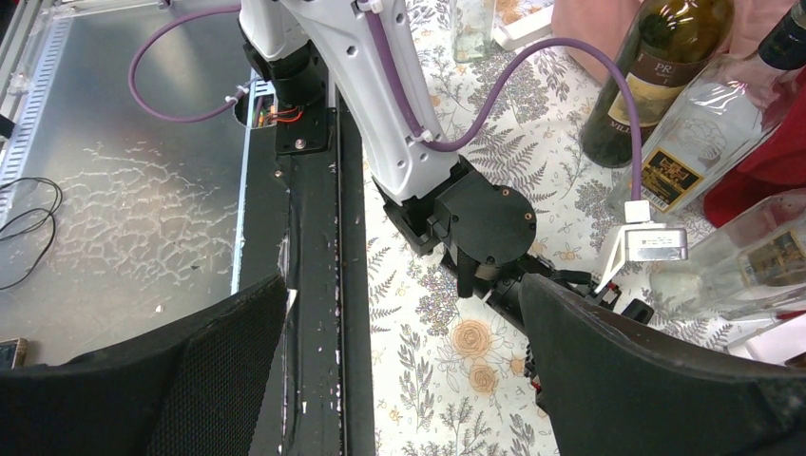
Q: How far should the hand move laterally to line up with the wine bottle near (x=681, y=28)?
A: Roughly 22.4 centimetres to the right.
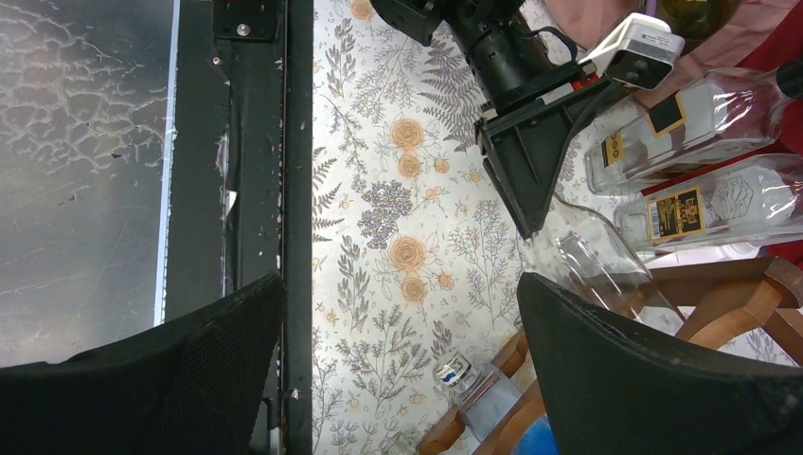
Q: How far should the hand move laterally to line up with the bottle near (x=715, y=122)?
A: Roughly 26.3 centimetres to the right.
